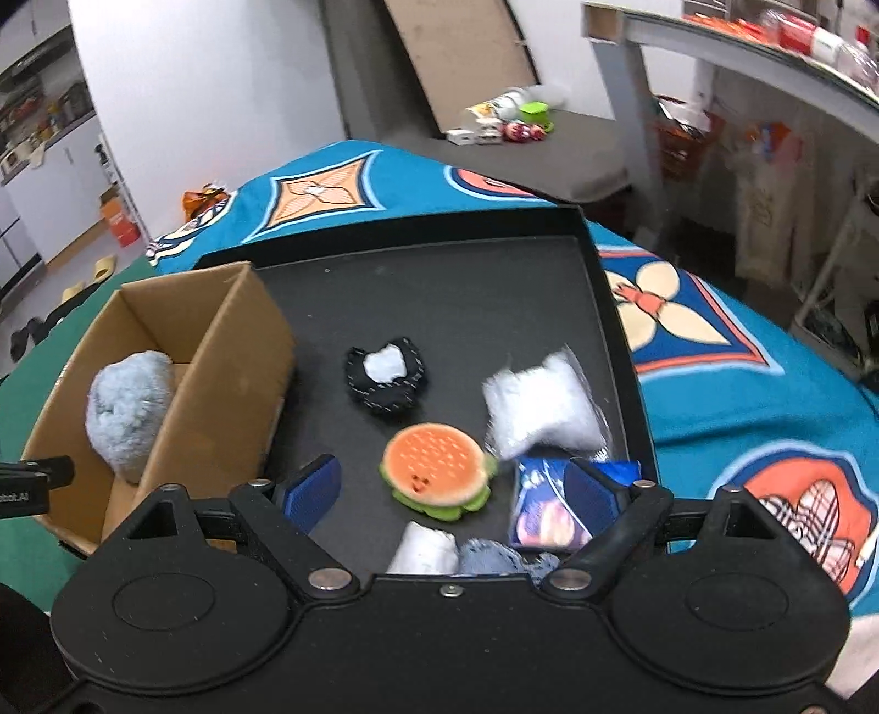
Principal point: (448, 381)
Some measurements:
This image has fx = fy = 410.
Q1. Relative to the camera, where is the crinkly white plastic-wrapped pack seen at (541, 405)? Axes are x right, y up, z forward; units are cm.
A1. (4.8, -2.3, 21.8)

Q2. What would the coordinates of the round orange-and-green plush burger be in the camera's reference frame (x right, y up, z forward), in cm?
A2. (-0.7, -5.5, 19.9)

